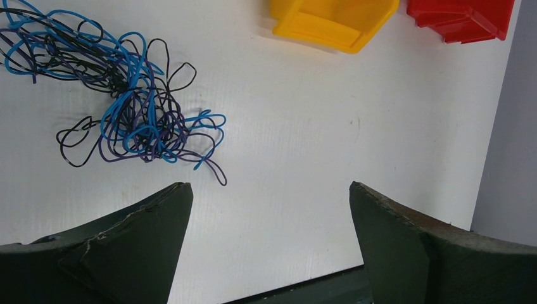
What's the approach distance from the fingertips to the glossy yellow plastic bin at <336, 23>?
The remaining forward travel before the fingers are even with the glossy yellow plastic bin at <336, 23> is 20.4 centimetres.
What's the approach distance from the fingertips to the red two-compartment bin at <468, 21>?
The remaining forward travel before the fingers are even with the red two-compartment bin at <468, 21> is 30.8 centimetres.
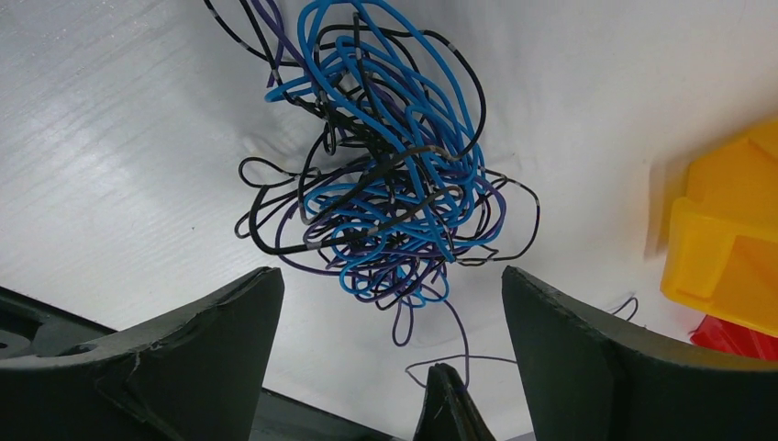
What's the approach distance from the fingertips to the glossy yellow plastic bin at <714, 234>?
The remaining forward travel before the fingers are even with the glossy yellow plastic bin is 4.5 centimetres.
